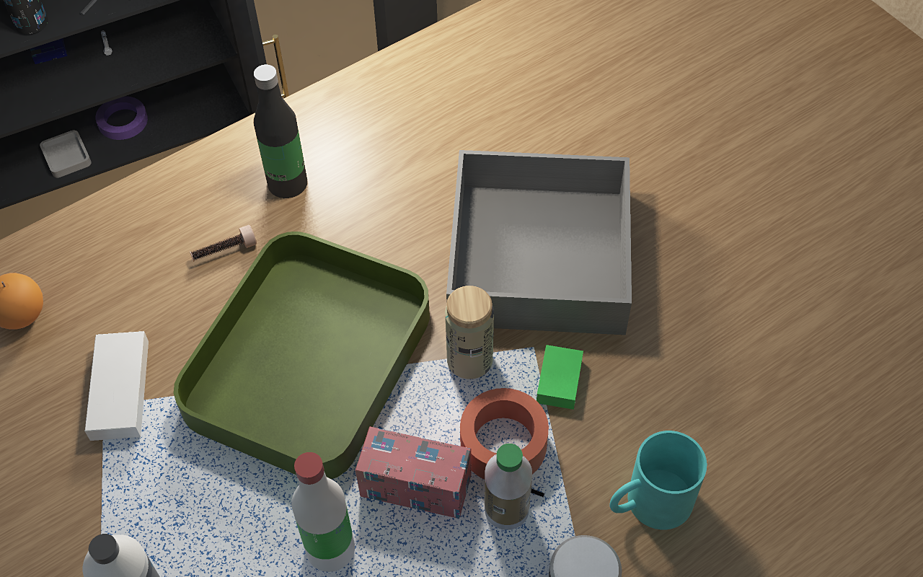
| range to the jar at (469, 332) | 1.5 metres |
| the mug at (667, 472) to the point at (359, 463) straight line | 0.4 metres |
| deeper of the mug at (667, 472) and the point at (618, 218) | the point at (618, 218) |
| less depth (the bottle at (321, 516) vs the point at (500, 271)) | the bottle at (321, 516) |
